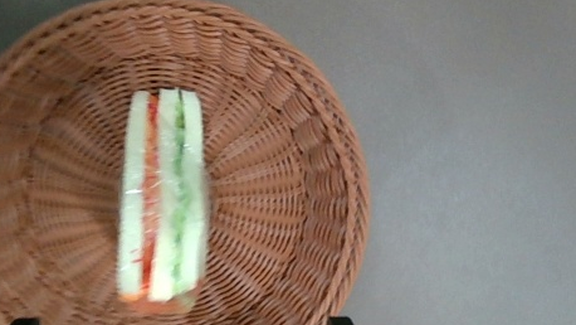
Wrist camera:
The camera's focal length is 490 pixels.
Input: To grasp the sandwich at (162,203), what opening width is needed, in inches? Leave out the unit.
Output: 2.2
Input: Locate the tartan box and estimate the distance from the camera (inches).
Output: Not in this picture
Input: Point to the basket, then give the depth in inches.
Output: (271,173), 14.8 in
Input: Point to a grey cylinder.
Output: No grey cylinder visible
